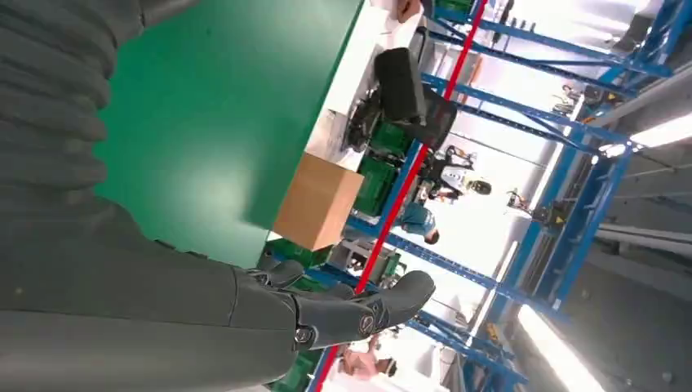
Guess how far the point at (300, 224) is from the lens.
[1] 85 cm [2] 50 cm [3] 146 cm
[1]
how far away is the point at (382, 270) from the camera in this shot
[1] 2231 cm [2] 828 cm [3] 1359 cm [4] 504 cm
[4]
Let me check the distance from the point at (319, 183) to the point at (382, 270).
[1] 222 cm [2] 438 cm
[2]
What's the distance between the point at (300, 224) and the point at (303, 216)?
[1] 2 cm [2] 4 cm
[1]
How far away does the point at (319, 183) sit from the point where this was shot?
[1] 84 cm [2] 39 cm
[1]
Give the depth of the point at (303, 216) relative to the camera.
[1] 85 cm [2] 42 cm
[1]
